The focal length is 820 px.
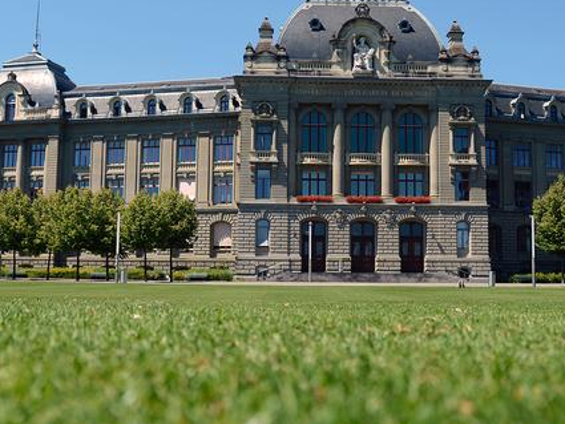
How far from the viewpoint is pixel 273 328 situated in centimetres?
904

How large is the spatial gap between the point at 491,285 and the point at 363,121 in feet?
67.1

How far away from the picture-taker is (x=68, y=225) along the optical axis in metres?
74.6

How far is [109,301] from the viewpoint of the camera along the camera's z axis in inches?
845

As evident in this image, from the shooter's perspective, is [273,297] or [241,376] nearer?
[241,376]

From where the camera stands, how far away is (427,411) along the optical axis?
3576 millimetres

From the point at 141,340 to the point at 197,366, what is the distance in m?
2.09

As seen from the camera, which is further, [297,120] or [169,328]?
[297,120]

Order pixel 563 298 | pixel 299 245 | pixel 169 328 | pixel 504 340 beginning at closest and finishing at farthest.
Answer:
pixel 504 340 → pixel 169 328 → pixel 563 298 → pixel 299 245

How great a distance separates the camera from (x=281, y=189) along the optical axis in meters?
71.4

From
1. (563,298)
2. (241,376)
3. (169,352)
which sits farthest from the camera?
(563,298)

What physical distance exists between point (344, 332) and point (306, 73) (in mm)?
65570

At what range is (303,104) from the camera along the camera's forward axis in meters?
72.6

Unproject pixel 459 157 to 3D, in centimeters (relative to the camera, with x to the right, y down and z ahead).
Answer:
(1562, -480, 7154)

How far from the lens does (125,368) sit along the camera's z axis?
5294mm

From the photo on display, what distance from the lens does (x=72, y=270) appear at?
79.0m

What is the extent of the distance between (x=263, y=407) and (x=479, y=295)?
30.3 m

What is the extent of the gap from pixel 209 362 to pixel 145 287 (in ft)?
133

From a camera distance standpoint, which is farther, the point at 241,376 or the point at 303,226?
the point at 303,226

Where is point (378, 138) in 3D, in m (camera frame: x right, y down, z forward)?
(8.54, -6.52, 72.65)

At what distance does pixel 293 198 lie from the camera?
7174 centimetres

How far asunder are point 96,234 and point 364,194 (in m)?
24.0

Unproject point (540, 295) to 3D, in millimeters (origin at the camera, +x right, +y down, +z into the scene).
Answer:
(10355, 3376, 32568)
